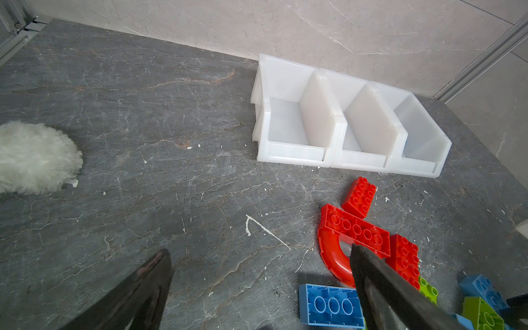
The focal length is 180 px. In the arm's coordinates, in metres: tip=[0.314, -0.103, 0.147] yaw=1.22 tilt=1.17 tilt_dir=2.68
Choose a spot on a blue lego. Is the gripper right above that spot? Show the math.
Blue lego: at (329, 305)
Where the gripper would land: (230, 293)
Offset right in the image ≈ 0.101 m
Offset up in the image ≈ -0.010 m
Image right, in the arm's axes = (cos(yaw), sin(yaw)) = (cos(1.22), sin(1.22)) = (0.344, 0.939)
Image up, in the arm's axes = (-sin(yaw), cos(yaw)) = (-0.939, 0.344)
Move = offset right × image right + offset up × image up = 0.101 × (0.344, 0.939) + (-0.010) × (-0.939, 0.344) = (0.044, 0.091) m
Target = tip + move = (0.314, -0.103) + (0.044, 0.091) = (0.358, -0.012) m
Distance to move = √(0.044² + 0.091²) = 0.101 m
Lined up (within 0.02 m)? 0.101 ≥ 0.02, so no
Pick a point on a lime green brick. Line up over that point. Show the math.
Lime green brick: at (477, 311)
Where the gripper would land: (230, 293)
Offset right in the image ≈ 0.314 m
Offset up in the image ≈ -0.016 m
Image right, in the arm's axes = (cos(yaw), sin(yaw)) = (cos(1.22), sin(1.22)) = (0.344, 0.939)
Image up, in the arm's axes = (-sin(yaw), cos(yaw)) = (-0.939, 0.344)
Move = offset right × image right + offset up × image up = 0.314 × (0.344, 0.939) + (-0.016) × (-0.939, 0.344) = (0.123, 0.289) m
Target = tip + move = (0.314, -0.103) + (0.123, 0.289) = (0.437, 0.186) m
Distance to move = √(0.123² + 0.289²) = 0.314 m
Lined up to begin with (within 0.02 m)? 0.314 ≥ 0.02, so no
